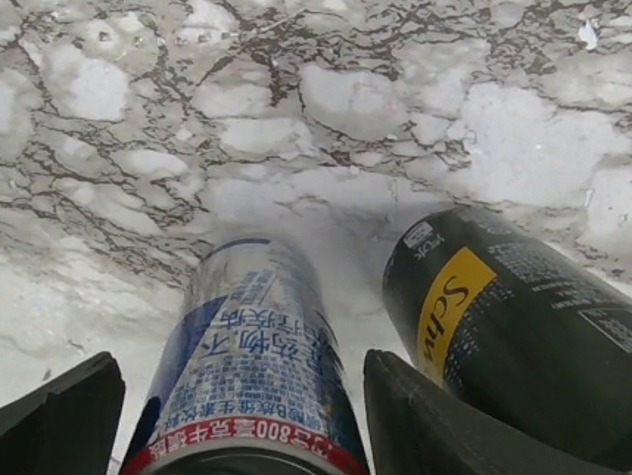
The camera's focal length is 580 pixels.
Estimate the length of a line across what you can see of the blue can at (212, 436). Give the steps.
Physical size ~ 4.3 cm
Endpoints: (133, 436), (358, 436)
Size in pixels = 358 - 133 = 225 px
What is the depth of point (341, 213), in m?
0.219
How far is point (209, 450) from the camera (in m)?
0.097
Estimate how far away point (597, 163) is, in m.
0.213
